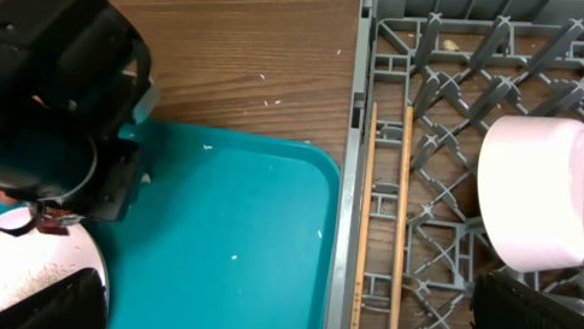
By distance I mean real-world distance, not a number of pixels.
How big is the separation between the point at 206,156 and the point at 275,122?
0.081 m

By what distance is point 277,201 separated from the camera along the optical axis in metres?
0.391

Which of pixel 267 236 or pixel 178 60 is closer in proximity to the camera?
pixel 267 236

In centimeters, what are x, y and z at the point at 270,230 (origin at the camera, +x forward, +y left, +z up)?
(38.5, 2.1, -6.4)

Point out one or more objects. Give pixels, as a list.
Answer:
- chopsticks (364, 247)

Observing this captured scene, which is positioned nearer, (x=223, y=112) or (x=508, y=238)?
(x=508, y=238)

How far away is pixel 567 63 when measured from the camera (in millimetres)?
365

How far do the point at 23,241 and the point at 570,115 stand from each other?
56.5cm

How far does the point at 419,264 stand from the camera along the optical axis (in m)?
0.354

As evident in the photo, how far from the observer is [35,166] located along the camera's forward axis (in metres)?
0.228

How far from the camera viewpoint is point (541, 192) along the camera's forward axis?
0.816ft

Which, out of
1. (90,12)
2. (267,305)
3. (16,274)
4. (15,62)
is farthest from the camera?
(16,274)

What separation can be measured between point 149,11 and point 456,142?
387 mm

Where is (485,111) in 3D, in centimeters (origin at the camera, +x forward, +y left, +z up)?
(34.2, -17.0, 4.7)

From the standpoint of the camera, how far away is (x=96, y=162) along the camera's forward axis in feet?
0.953

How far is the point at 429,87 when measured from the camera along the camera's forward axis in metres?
0.309

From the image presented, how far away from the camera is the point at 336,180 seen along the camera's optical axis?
378mm

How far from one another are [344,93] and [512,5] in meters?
0.176
